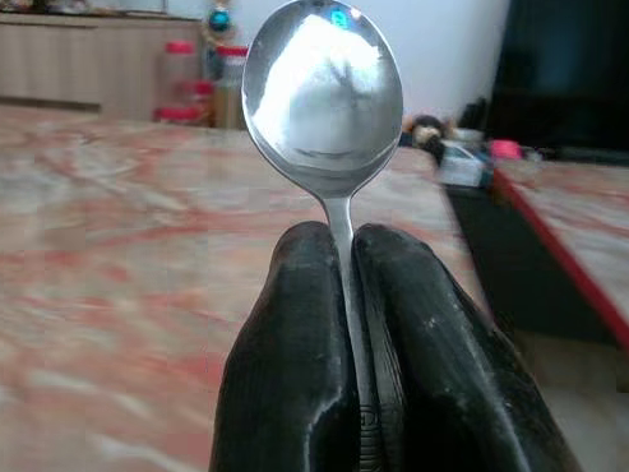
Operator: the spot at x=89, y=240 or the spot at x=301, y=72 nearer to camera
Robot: The spot at x=301, y=72.
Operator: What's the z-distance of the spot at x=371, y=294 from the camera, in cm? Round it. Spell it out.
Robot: Eight centimetres.
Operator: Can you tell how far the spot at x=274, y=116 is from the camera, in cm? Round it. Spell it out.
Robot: Twelve centimetres.
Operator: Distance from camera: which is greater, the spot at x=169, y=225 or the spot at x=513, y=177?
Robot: The spot at x=513, y=177.
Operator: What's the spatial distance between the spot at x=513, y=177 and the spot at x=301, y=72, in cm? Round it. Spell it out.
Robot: Seventy-one centimetres.
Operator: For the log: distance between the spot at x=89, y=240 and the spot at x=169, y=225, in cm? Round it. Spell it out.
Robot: Seven centimetres.
